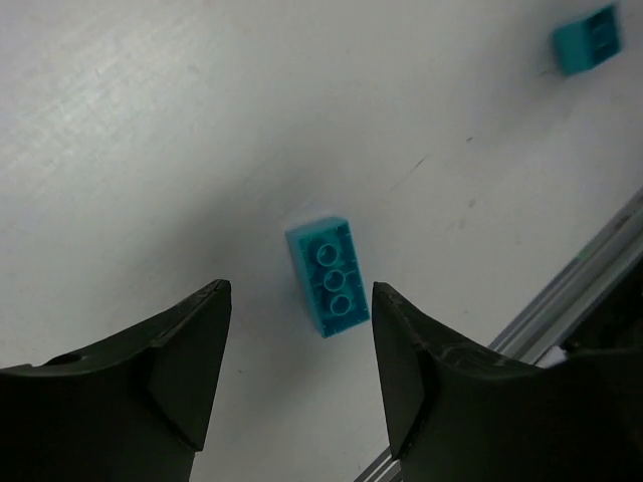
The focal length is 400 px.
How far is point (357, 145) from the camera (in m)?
0.238
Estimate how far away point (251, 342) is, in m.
0.242
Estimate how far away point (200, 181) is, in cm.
21.2
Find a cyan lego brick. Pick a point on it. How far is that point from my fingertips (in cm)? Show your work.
Where the fingertips would meet: at (299, 289), depth: about 14.9 cm
Cyan lego brick: at (323, 250), depth: about 22.4 cm
Forward = object depth - fingertip depth = 22.4 - 14.9 = 7.5 cm
Right of the fingertips: about 1.0 cm
Down from the fingertips: about -1.4 cm
Distance = sqrt(forward^2 + right^2 + down^2) = sqrt(7.5^2 + 1.0^2 + (-1.4)^2) = 7.7 cm
